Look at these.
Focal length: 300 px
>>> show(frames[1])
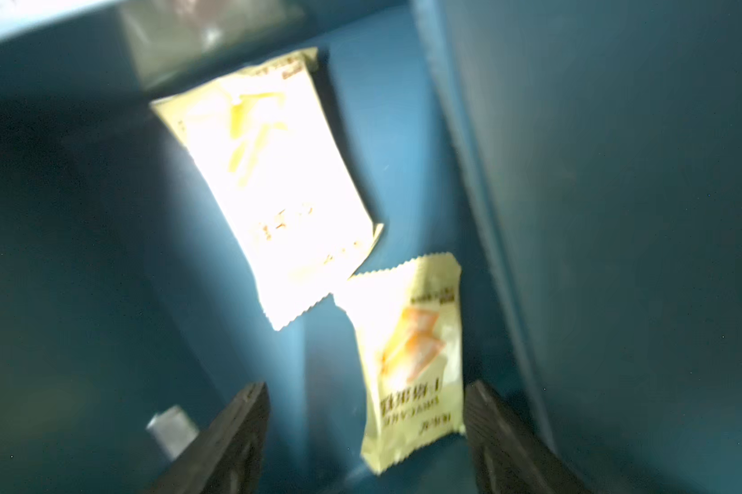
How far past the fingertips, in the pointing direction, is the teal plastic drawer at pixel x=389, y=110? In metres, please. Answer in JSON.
{"answer_m": 0.066}
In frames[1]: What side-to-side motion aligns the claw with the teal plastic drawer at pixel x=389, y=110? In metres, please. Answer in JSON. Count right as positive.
{"right_m": 0.009}
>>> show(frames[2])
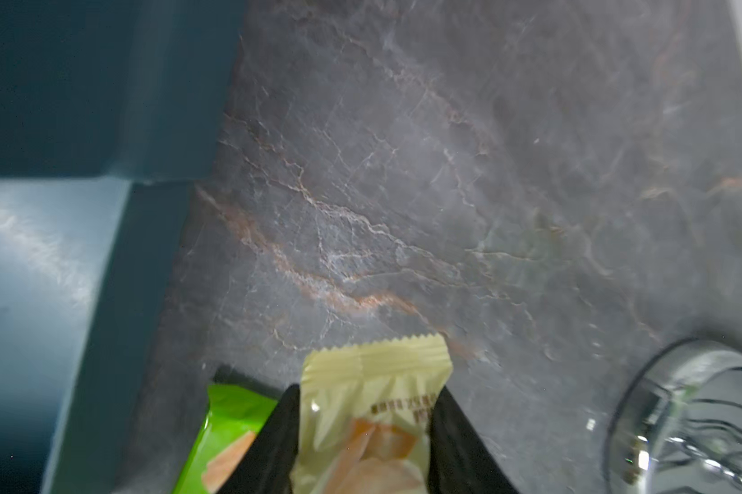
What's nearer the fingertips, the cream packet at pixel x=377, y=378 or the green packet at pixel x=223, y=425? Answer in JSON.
{"answer": "cream packet"}
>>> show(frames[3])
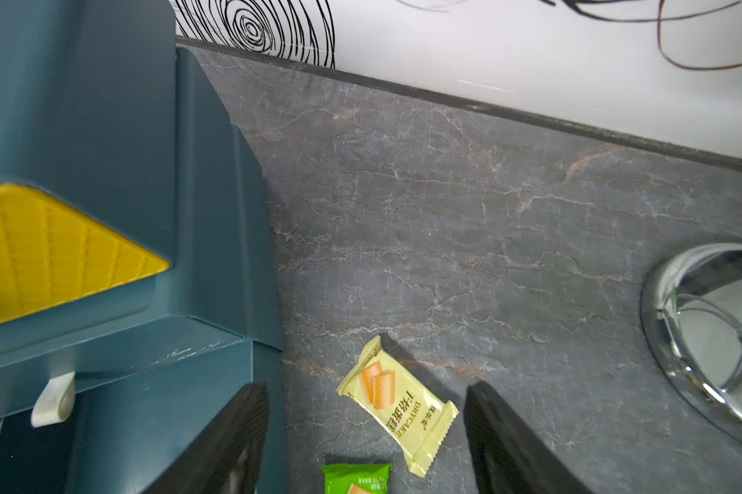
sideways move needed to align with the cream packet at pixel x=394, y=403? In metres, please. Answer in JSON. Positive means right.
{"right_m": 0.021}
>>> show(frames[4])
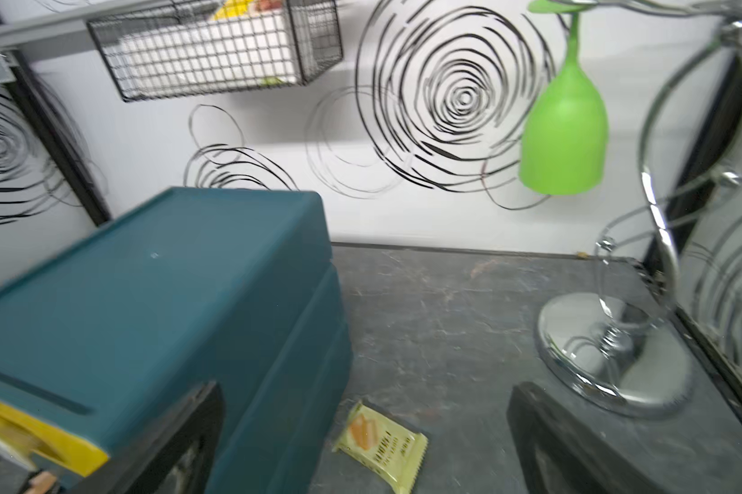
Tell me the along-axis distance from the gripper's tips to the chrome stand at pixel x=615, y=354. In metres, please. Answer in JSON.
{"answer_m": 0.180}
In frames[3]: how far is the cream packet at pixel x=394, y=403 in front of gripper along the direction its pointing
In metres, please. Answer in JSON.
{"answer_m": 0.091}
